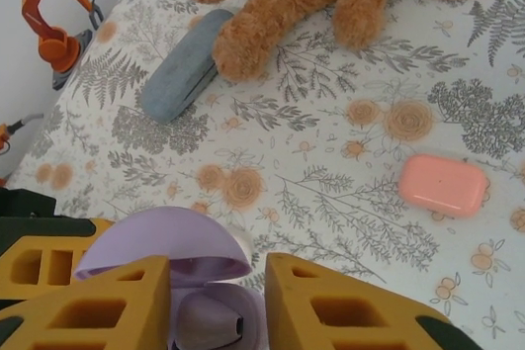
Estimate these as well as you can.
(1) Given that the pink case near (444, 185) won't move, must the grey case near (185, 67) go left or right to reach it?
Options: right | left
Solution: right
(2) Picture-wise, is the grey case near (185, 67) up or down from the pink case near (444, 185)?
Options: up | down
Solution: up
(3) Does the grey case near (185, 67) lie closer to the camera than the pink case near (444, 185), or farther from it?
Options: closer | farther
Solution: farther
